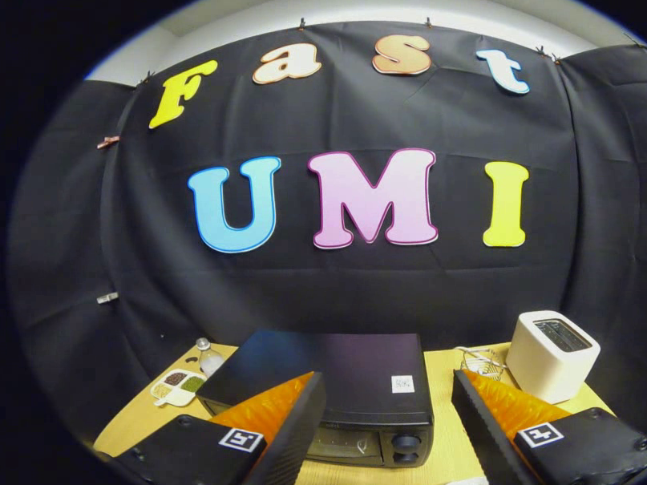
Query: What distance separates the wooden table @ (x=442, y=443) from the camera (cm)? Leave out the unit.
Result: 28.0
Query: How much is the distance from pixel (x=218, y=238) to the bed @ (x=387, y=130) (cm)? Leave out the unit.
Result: no bed in this image
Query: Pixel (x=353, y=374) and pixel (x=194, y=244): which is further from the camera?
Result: pixel (x=194, y=244)
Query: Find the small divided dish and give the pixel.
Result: (x=179, y=387)
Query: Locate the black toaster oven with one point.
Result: (x=346, y=379)
